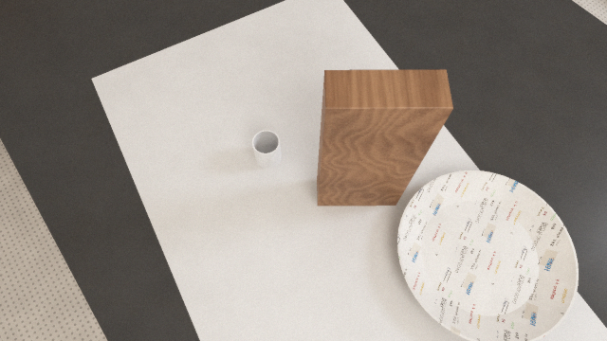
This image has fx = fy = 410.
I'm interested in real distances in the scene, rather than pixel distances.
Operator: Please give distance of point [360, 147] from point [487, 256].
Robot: ~9.8 inches
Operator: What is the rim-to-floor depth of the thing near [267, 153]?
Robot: ~1.5 inches
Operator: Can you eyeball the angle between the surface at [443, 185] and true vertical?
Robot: ~54°
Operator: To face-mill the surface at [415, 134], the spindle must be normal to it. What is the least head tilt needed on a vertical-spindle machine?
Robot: ~90°
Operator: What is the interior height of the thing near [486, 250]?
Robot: ~0.9 inches
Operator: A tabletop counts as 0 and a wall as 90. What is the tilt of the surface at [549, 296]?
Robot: ~33°
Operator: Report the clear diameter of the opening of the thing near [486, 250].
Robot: ~8.2 inches
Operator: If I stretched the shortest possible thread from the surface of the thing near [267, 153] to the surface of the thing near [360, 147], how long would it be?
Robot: ~2.2 inches
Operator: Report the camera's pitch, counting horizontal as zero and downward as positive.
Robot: ~65°
